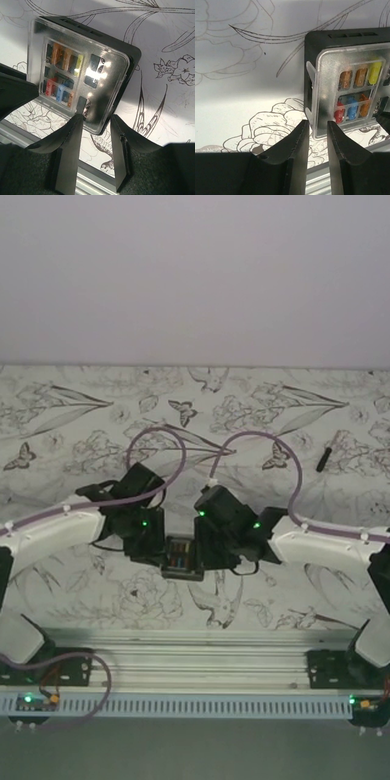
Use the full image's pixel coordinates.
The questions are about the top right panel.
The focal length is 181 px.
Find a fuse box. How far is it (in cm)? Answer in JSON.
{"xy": [361, 78], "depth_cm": 13.4}
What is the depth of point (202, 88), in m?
0.13
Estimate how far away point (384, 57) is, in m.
0.13
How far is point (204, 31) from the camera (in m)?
0.11
